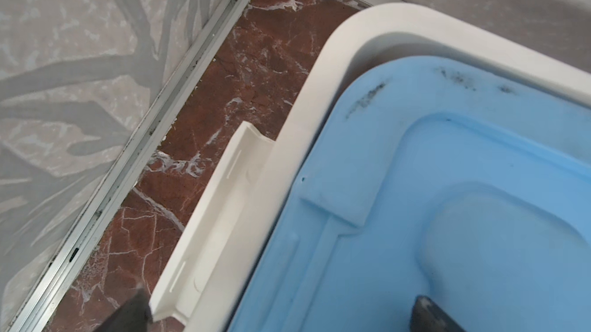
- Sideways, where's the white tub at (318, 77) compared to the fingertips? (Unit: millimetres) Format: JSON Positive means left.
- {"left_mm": -20}
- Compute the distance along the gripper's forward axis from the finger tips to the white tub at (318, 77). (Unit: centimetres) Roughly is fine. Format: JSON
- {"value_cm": 7}
